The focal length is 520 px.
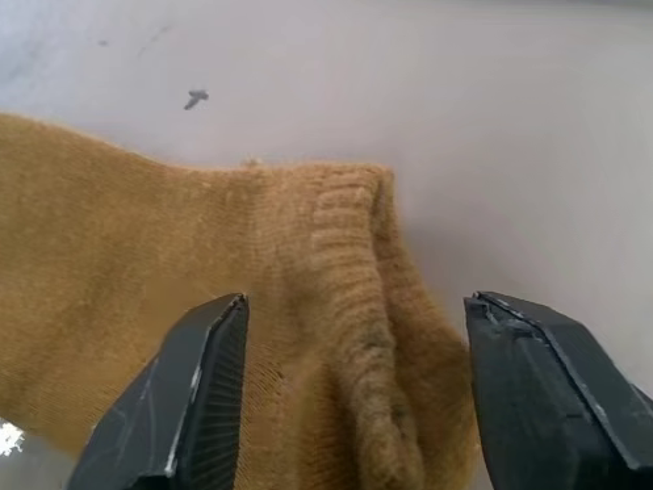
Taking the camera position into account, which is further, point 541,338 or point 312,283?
point 312,283

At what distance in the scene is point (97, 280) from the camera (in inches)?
5.22

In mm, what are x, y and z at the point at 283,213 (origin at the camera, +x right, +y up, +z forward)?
(-10, 7, 119)

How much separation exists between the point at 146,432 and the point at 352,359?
40mm

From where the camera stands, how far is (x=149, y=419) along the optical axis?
6.2 centimetres

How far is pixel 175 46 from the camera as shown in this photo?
182 millimetres

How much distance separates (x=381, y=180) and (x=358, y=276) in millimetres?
24

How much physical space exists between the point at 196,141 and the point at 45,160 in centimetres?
4.4

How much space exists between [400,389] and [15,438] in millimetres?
105

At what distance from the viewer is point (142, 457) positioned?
0.189 feet

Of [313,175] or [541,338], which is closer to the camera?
[541,338]

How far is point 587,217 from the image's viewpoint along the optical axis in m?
0.13

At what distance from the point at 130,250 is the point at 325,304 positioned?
0.06 m

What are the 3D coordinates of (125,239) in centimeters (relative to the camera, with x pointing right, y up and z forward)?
(-5.4, 0.1, 13.7)

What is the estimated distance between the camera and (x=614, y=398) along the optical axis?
6.4 centimetres

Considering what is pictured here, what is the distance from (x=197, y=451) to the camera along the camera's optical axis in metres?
0.06

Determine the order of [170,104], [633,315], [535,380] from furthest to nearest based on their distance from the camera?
1. [170,104]
2. [633,315]
3. [535,380]

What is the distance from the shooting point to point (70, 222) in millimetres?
141

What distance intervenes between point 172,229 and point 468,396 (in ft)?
0.27

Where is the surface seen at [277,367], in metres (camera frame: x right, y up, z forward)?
(-0.010, -0.025, 0.107)

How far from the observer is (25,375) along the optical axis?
12.3 centimetres

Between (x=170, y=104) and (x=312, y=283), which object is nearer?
(x=312, y=283)

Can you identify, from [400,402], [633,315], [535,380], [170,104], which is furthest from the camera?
[170,104]
